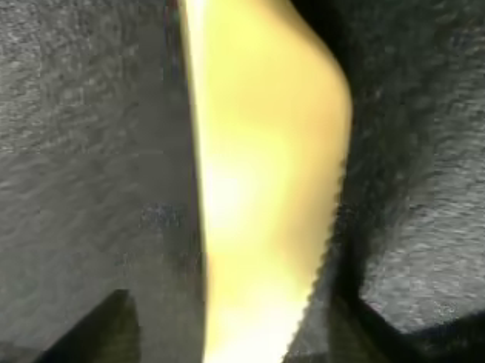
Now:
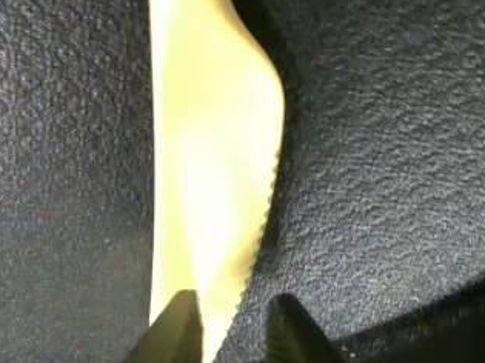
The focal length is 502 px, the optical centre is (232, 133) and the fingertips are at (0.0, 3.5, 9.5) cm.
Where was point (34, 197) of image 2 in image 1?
[43, 191]
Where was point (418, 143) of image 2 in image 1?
[475, 134]
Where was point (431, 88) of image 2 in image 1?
out of view
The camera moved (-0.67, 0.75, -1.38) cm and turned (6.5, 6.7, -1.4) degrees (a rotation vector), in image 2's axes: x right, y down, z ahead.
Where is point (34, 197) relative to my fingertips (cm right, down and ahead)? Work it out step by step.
Same point in image 1: (43, 191)
Lens distortion: small
Without the rotation = (43, 191) rotated by (-6.5, -6.7, 1.4) degrees = (-34, 249)
Shift in x = -34 - 34 = -68 px
Pixels from centre = -34 - 232 = -266 px
Depth = (focal length · move right - pixels from centre · move ahead) / shift = (502 · (-0.67) - (-266) · (-1.38)) / (-68) = (-336.34 - 367.08) / (-68) = -703.42 / (-68) = 10.3 cm
Right of the camera = (x - centre x) · depth / focal length = (34 - 232) · 10.3 / 502 = -4.1 cm
Down from the camera = (y - centre y) · depth / focal length = (197 - 133) · 10.3 / 502 = 1.3 cm
Offset = (right, down, depth) - fingertips = (-4.1, 1.3, 10.3) - (0.0, 3.5, 9.5) = (-4.1, -2.2, 0.8) cm
Is that point where the fingertips would close? no
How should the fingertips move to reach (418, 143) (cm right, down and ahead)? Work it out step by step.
Same point in image 1: (475, 134)
Lens distortion: small
Without the rotation = (475, 134) rotated by (-6.5, -6.7, 1.4) degrees = (407, 195)
Shift in y = 195 - 143 = 52 px
Pixels from centre = 195 - 133 = 62 px
Depth = (focal length · move down - pixels from centre · move ahead) / shift = (502 · 0.75 - 62 · (-1.38)) / 52 = (376.5 - (-85.56)) / 52 = 462.06 / 52 = 8.9 cm
Right of the camera = (x - centre x) · depth / focal length = (418 - 232) · 8.9 / 502 = 3.3 cm
Down from the camera = (y - centre y) · depth / focal length = (143 - 133) · 8.9 / 502 = 0.2 cm
Offset = (right, down, depth) - fingertips = (3.3, 0.2, 8.9) - (0.0, 3.5, 9.5) = (3.3, -3.3, -0.6) cm
Is that point where the fingertips would close? no
